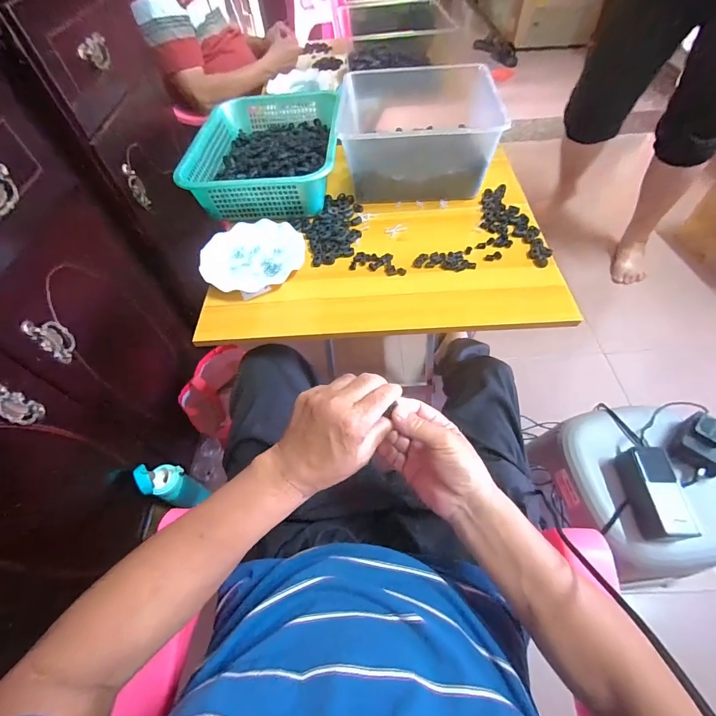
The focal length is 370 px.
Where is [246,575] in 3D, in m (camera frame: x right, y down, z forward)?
(-0.130, 0.253, 0.427)

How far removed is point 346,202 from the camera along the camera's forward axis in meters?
0.752

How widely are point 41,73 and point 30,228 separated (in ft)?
0.735

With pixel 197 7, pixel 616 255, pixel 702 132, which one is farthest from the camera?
pixel 616 255

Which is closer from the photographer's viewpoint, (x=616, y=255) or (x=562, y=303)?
(x=562, y=303)

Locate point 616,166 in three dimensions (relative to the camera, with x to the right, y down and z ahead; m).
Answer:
(0.842, -0.623, 1.196)

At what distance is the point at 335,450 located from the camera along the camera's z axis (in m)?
0.324

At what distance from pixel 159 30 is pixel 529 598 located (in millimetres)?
1355

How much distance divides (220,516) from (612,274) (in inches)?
54.75

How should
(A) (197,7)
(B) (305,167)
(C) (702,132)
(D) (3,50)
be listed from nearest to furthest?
(D) (3,50)
(B) (305,167)
(C) (702,132)
(A) (197,7)

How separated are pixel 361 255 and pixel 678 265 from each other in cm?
131.6

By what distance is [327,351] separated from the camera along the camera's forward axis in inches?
37.41

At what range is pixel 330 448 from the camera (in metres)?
0.325

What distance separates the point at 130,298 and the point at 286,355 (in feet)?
1.278

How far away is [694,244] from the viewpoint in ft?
4.105

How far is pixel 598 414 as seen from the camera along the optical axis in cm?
67.6

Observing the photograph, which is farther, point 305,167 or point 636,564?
point 305,167

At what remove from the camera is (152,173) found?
31.84 inches

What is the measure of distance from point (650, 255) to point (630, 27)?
29.46 inches

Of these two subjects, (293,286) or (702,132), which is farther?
(702,132)

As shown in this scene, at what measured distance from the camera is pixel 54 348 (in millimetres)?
562

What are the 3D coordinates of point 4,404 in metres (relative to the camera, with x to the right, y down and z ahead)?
(-0.461, 0.060, 0.478)

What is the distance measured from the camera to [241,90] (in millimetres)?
1096
